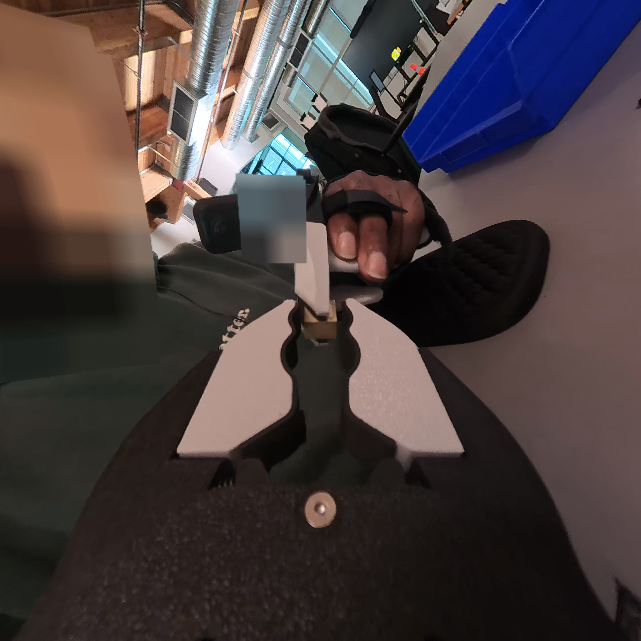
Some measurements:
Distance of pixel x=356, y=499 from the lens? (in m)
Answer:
Around 0.051m.
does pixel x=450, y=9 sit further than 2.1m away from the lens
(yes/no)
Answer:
Yes
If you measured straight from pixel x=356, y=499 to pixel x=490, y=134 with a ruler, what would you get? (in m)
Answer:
It's about 0.437m.
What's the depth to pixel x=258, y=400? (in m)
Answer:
It's 0.075m away.
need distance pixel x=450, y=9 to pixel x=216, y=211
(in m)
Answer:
Around 6.289m, point to point.
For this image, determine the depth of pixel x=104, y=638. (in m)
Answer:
It's 0.036m away.
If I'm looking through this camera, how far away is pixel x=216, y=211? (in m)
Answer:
About 0.214m from the camera.
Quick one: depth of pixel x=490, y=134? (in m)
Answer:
About 0.333m from the camera.
